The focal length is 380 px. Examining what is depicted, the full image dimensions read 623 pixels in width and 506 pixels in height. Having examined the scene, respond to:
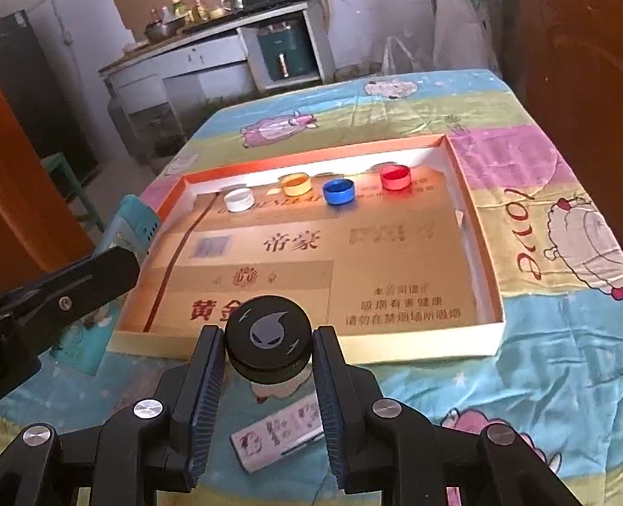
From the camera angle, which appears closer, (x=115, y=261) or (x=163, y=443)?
(x=163, y=443)

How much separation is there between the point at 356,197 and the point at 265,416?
0.704 feet

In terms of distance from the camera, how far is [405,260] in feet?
0.912

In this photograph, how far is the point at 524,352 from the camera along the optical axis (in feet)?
0.659

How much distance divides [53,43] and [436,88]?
2.921 m

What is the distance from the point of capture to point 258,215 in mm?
364

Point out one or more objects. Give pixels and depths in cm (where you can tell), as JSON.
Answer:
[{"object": "small bottle", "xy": [268, 340], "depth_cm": 11.9}, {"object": "tablecloth", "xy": [578, 401]}]

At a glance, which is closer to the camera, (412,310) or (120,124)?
(412,310)

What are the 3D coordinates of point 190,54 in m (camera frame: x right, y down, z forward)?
(-0.568, -0.966, 1.581)

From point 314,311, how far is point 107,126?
2.860 m

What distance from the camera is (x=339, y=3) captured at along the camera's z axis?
172.7 cm

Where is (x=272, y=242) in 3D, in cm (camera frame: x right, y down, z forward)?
(-3.3, -0.9, 32.2)

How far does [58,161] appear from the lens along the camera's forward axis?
4.429 feet

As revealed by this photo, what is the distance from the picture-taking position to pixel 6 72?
1.674 metres

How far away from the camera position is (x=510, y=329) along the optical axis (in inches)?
8.50

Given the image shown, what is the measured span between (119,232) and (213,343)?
76 millimetres

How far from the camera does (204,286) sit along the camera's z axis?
0.306m

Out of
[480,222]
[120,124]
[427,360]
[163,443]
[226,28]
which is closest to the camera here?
[163,443]
